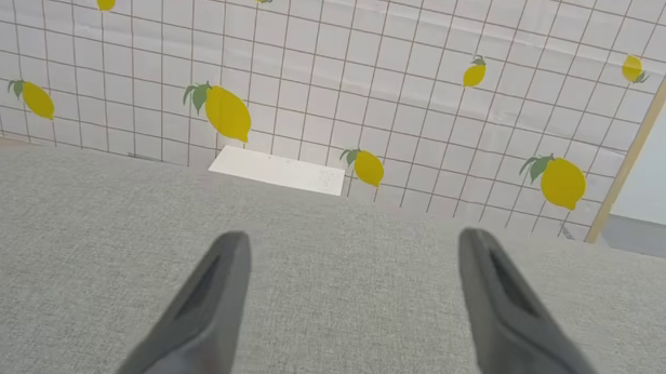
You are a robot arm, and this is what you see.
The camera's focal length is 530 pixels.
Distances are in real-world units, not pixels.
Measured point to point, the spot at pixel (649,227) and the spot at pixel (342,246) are 40.7 inches apart.
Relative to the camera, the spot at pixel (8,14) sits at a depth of 33.7 inches.
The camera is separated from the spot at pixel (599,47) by 31.4 inches.
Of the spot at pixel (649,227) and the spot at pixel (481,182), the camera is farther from the spot at pixel (649,227).
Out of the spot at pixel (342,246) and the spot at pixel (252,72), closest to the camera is the spot at pixel (342,246).
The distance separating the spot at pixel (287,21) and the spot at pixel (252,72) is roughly 4.0 inches.
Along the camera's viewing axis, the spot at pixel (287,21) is 32.3 inches out.
